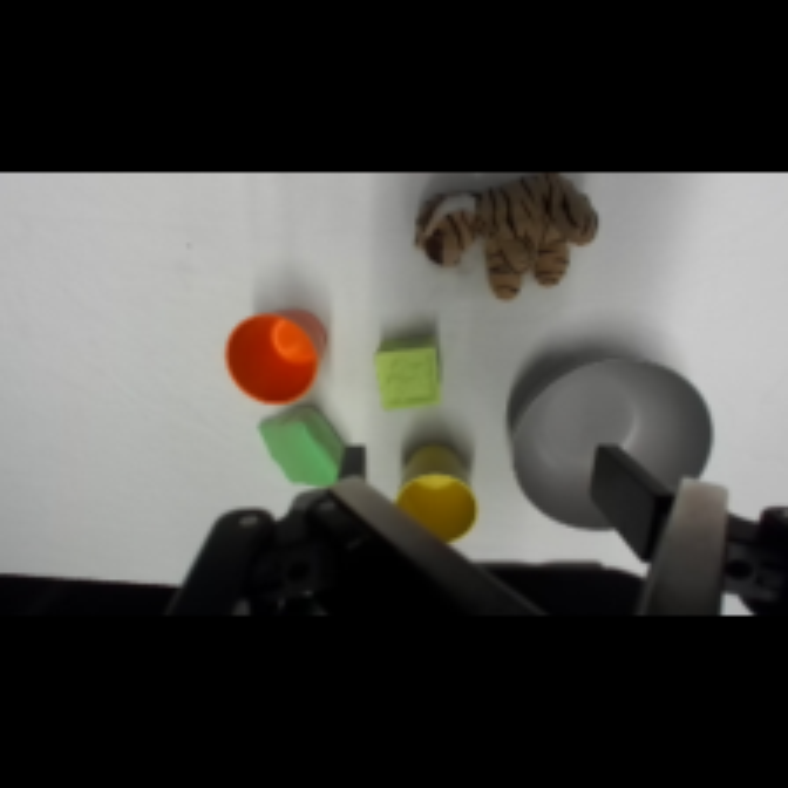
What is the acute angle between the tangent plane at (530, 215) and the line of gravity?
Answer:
79°.
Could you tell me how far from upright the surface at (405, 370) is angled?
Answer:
89°.
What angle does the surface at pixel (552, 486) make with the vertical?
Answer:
30°.
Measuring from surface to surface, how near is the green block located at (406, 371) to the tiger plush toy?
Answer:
2.5 inches.
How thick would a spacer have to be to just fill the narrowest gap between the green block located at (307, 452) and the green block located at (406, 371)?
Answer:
2.8 inches.
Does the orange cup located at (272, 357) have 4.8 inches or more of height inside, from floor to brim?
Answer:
No.
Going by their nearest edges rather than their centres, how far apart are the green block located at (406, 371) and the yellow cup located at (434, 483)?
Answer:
2.2 inches.
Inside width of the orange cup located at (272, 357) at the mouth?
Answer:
3.0 inches.
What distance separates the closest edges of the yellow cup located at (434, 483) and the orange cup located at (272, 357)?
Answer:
4.8 inches.
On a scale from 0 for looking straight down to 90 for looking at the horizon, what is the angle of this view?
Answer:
20°.
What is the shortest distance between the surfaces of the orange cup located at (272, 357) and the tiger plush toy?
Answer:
4.4 inches.
